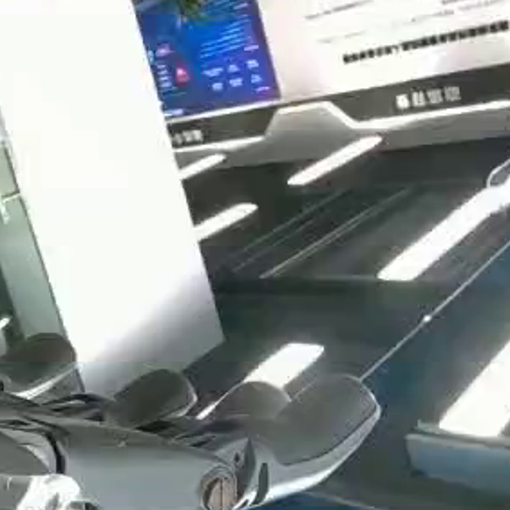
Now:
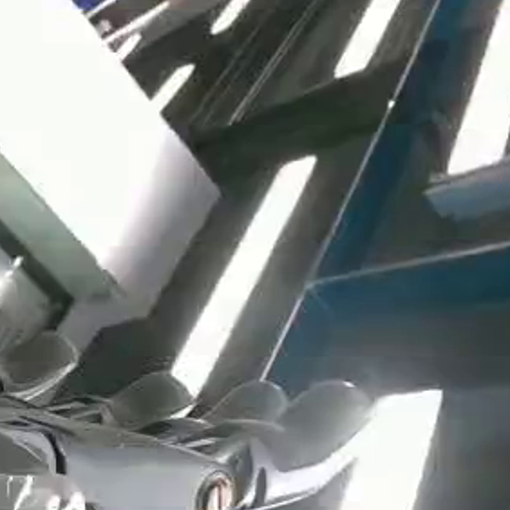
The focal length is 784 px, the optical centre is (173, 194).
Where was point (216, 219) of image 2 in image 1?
[207, 365]
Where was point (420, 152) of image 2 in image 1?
[423, 390]
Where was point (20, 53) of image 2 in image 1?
[89, 133]
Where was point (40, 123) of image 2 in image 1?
[78, 205]
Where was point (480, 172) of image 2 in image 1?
[472, 442]
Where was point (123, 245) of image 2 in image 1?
[105, 352]
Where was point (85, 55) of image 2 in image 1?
[146, 163]
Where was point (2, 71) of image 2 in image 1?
[64, 143]
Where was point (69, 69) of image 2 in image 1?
[126, 170]
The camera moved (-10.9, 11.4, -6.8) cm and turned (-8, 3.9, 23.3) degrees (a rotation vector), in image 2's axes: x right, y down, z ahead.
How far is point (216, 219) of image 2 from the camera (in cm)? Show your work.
Match in image 1: (207, 365)
Lens distortion: small
Without the rotation = (207, 365) rotated by (8, -3.9, -23.3) degrees = (197, 240)
Disparity in y = 240 - 219 = 21 px
Pixels from centre = 240 - 194 = 46 px
Depth = (focal length * move down - pixels from centre * move ahead) / disparity = (784 * 11.4 - 46 * (-6.8)) / 21 = (8937.6 - (-312.8)) / 21 = 9250.4 / 21 = 440.5 cm
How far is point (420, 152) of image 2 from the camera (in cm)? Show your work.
Match in image 1: (423, 390)
Lens distortion: small
Without the rotation = (423, 390) rotated by (8, -3.9, -23.3) degrees = (396, 178)
Disparity in y = 178 - 152 = 26 px
Pixels from centre = 178 - 194 = -16 px
Depth = (focal length * move down - pixels from centre * move ahead) / disparity = (784 * 11.4 - (-16) * (-6.8)) / 26 = (8937.6 - 108.8) / 26 = 8828.8 / 26 = 339.6 cm
